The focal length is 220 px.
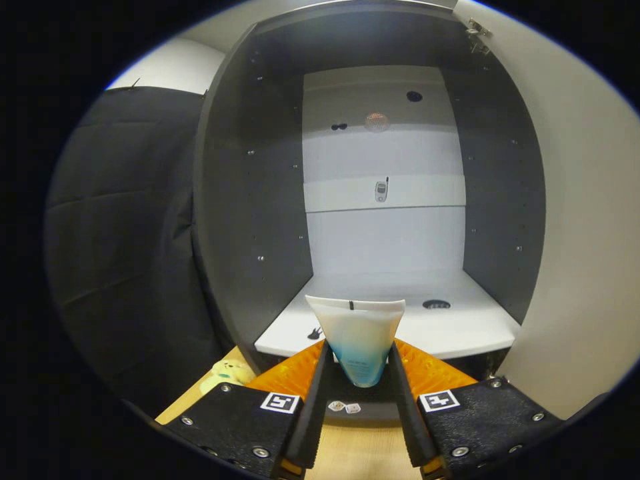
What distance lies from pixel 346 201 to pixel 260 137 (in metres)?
0.23

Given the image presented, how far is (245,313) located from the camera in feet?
0.79

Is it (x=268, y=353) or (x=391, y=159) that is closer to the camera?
(x=268, y=353)

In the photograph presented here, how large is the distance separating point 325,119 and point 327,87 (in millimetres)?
118

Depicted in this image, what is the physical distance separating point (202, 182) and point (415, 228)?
0.38 meters

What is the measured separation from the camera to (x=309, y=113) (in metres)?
0.43

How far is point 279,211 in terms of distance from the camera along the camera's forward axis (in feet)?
1.16

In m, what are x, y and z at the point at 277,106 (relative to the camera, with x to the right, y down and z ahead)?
(-0.092, -0.272, 0.317)

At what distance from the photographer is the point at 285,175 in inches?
14.87

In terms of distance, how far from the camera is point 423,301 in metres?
0.30

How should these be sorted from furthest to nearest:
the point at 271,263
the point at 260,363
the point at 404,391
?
the point at 271,263 → the point at 260,363 → the point at 404,391

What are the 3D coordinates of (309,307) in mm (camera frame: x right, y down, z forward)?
(-21, 124, 337)

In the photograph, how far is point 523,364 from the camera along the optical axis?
0.380ft

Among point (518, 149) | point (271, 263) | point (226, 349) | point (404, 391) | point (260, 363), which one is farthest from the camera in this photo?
point (226, 349)

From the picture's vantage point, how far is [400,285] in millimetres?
373

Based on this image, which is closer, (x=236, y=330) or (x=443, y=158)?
(x=236, y=330)

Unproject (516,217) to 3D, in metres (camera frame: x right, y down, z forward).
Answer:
(0.244, -0.037, 0.192)

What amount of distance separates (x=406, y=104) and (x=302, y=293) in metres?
0.51

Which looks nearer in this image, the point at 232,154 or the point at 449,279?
the point at 232,154

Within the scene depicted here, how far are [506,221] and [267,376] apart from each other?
0.33 meters

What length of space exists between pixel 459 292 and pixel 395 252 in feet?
0.54

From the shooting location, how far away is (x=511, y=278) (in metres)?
0.20

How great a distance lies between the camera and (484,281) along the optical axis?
0.29 meters
